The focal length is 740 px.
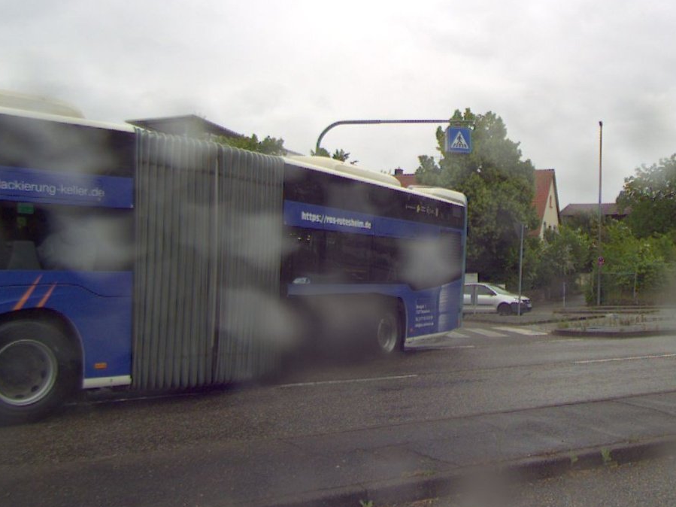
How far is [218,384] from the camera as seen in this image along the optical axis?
8.91 meters

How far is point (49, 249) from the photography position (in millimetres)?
7384

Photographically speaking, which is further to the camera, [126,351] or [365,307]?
[365,307]

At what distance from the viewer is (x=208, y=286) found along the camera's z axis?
8.43 meters

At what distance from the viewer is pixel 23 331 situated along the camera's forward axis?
720cm

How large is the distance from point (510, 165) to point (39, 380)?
1568 inches

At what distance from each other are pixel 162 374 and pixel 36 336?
1.35 m

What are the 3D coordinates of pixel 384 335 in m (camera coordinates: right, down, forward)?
(0.78, 1.29, 12.12)

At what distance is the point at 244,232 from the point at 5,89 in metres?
2.78

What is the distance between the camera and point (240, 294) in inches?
345

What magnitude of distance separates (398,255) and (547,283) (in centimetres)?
3692

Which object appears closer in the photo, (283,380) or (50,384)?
(50,384)

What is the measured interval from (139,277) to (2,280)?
1276 mm

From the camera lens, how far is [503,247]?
43.6 m

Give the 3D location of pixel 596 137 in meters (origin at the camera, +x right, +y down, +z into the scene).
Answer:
(14.93, -6.46, 41.61)

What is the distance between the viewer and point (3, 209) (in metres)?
7.11

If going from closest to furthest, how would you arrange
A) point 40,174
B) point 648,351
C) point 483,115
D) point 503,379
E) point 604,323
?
point 40,174 < point 503,379 < point 648,351 < point 604,323 < point 483,115

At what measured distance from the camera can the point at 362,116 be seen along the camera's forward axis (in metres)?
23.4

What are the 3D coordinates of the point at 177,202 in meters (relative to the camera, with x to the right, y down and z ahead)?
(-1.72, -0.52, 8.18)

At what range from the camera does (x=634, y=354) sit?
1196 cm

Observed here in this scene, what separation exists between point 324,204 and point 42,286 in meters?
3.97

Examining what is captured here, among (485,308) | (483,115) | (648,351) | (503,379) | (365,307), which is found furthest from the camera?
(483,115)

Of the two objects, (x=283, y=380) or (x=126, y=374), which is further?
(x=283, y=380)
